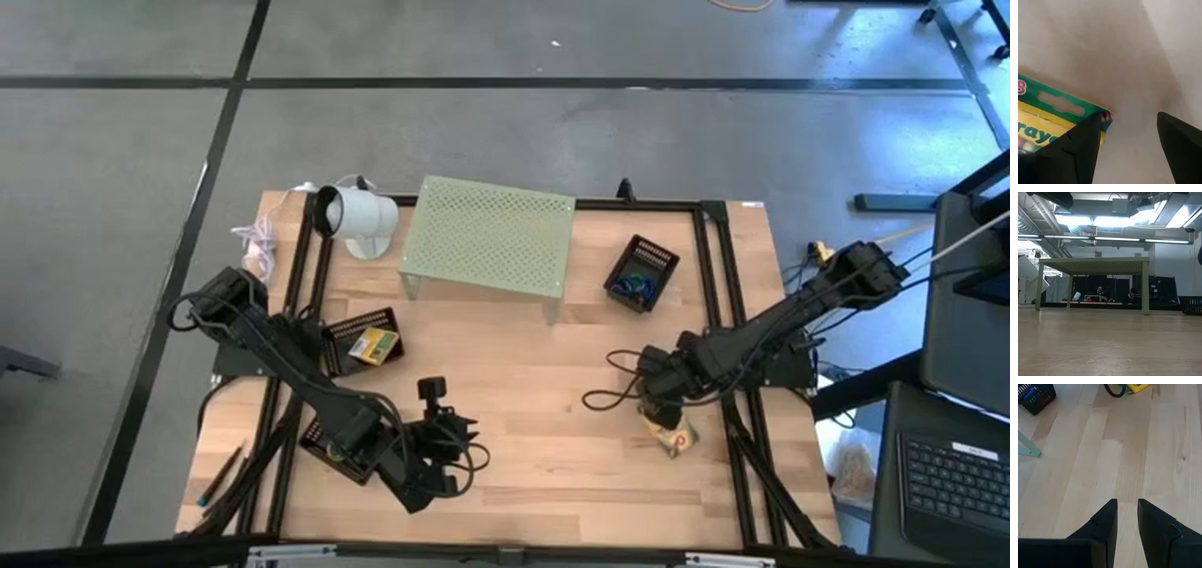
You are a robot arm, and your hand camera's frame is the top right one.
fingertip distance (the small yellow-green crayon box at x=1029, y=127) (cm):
6.3
